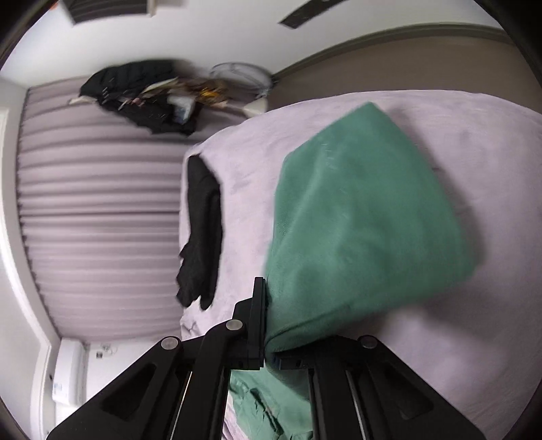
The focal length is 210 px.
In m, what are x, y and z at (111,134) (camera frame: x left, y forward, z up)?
(1.226, 1.173, 0.763)

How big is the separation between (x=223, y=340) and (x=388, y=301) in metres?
0.067

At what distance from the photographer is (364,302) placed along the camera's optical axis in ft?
0.243

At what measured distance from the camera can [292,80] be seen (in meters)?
1.044

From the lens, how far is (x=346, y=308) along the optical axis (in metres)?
0.074

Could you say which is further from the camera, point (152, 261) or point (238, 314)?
point (152, 261)

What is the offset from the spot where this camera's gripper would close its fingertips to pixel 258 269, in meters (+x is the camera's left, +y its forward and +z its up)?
(0.012, 0.143, -0.014)

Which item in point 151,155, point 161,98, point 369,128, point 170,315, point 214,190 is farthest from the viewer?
point 170,315

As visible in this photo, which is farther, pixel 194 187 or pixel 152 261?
pixel 152 261

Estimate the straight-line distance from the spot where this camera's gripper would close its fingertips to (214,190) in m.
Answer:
0.313

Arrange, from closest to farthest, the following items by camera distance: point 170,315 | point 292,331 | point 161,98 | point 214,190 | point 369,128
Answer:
point 292,331
point 369,128
point 214,190
point 161,98
point 170,315

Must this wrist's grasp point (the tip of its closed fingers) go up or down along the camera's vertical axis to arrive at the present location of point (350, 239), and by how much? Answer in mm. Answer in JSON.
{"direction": "up", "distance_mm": 33}

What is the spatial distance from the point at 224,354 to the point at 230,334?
10 millimetres

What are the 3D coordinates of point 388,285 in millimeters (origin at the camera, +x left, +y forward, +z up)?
(-50, 73, -22)

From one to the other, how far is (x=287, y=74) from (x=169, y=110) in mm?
825

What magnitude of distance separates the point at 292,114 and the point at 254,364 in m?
0.233

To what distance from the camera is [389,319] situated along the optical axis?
4.48 inches

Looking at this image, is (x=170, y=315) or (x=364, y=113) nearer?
(x=364, y=113)

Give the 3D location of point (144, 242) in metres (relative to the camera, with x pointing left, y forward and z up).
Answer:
(1.095, 1.631, -0.103)

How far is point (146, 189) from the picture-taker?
1.487 m

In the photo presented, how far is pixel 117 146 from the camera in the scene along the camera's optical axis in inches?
48.72

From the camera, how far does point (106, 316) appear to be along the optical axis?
1.690 metres

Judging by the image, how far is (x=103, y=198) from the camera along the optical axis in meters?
1.324

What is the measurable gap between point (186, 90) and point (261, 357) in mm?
1625

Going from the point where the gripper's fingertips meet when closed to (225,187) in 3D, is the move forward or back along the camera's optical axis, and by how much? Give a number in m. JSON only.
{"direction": "forward", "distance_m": 0.242}

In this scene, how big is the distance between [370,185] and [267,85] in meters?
1.503

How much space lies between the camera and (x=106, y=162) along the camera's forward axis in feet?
4.050
